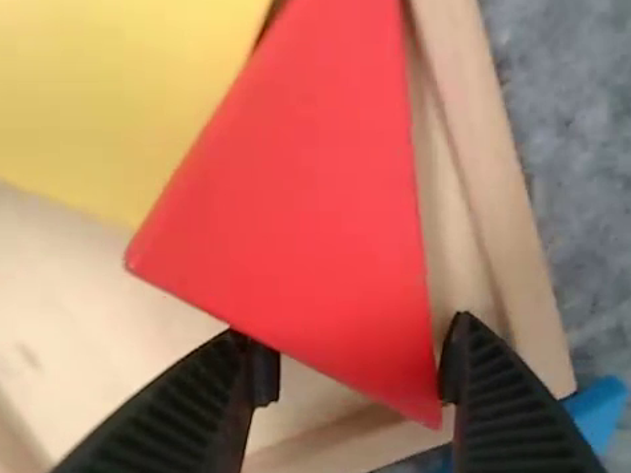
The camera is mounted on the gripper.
In this photo, does the surface at (122,234) lie less than 0.28 m from the point the shot was taken from? Yes or no?
Yes.

How much distance lies between the surface at (435,162) and the surface at (436,172), point to point?
Around 0.002 m.

Tell me the distance between the camera and the surface at (453,24).
Around 0.098 m.

So is the surface at (0,463) further from the camera than 0.08 m, would you say? Yes or no?
Yes.

Please give distance of the surface at (359,318) from the surface at (0,463).
Around 0.077 m.

What's the spatial distance between the surface at (453,24) and the surface at (122,234)?
Around 0.069 m.

